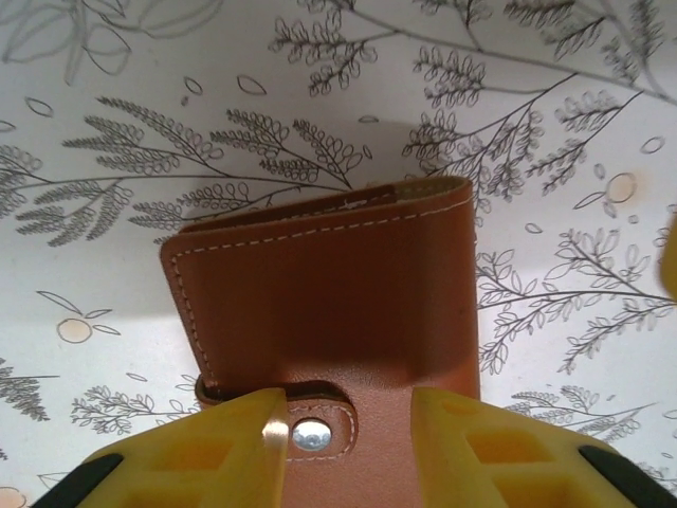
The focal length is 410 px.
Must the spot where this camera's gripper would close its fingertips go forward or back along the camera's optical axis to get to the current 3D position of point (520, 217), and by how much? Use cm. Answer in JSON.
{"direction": "forward", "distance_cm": 2.4}

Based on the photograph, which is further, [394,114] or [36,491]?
[36,491]

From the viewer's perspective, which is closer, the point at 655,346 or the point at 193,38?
the point at 193,38

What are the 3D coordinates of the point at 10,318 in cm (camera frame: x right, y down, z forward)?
(-8.9, 1.7, 10.9)

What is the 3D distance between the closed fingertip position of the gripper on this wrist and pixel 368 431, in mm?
15

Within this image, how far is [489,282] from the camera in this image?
0.124m

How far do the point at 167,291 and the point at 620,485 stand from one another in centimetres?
10.5

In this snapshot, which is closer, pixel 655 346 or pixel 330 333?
pixel 330 333

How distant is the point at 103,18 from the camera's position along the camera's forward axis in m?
0.088

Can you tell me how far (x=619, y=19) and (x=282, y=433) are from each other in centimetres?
12.8

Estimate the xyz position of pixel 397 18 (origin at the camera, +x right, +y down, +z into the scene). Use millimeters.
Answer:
(13, -55, 96)

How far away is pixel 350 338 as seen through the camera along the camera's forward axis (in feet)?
0.309

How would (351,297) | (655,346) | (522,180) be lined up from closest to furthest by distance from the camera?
(351,297) → (522,180) → (655,346)

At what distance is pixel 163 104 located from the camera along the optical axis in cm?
9.6

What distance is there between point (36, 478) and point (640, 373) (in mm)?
205

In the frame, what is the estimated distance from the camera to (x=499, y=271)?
124mm

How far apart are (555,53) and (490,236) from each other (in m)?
0.050

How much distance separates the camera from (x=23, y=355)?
4.46 inches

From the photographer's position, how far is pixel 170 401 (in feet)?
0.409

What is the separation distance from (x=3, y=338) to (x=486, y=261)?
13.6cm

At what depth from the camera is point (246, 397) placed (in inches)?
3.36

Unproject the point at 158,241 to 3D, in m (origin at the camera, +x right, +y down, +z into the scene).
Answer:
(-0.048, -0.003, 0.107)

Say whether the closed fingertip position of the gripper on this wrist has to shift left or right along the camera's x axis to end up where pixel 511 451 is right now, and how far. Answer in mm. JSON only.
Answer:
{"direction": "right", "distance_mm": 28}

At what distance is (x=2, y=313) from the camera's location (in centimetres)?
10.8

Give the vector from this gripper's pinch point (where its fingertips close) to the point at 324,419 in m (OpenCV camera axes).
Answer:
(-0.006, 0.005, 0.004)

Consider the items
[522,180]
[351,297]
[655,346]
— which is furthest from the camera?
[655,346]
